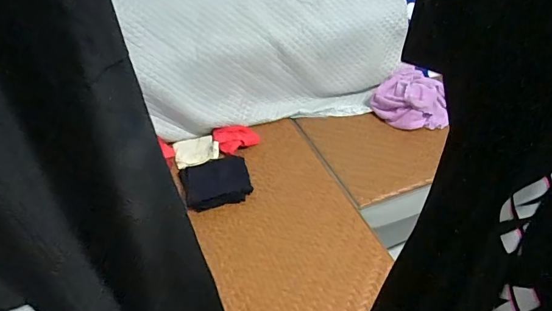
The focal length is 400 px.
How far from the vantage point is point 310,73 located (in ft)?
5.515

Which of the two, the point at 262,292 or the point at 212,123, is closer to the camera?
the point at 262,292

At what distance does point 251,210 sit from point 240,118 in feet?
1.558

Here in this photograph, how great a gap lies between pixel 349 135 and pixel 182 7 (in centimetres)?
77.7

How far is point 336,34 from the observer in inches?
65.59

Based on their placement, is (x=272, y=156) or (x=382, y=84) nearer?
(x=272, y=156)

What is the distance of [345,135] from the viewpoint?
1600 millimetres

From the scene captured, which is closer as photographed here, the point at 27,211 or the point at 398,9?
the point at 27,211

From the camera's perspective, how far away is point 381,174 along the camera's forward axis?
4.629 ft

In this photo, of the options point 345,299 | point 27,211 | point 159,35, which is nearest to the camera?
point 27,211

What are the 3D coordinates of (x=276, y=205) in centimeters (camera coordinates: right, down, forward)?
(0.1, 16.1, 131.5)

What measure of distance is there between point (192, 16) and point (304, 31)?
44.4 centimetres

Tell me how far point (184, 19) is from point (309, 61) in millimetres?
523

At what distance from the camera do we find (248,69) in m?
1.585

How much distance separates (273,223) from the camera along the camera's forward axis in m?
1.257

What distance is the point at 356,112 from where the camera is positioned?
5.684 ft

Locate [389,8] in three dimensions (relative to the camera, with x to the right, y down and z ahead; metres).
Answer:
(0.497, -0.645, 1.733)

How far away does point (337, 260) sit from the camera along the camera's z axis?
1.141 meters

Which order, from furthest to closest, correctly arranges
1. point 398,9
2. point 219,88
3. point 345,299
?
point 398,9 → point 219,88 → point 345,299

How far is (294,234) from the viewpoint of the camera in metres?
1.216

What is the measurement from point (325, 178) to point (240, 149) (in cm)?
35.6

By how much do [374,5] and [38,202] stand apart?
169.7 cm

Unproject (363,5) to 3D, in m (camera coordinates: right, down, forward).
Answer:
(0.373, -0.639, 1.694)
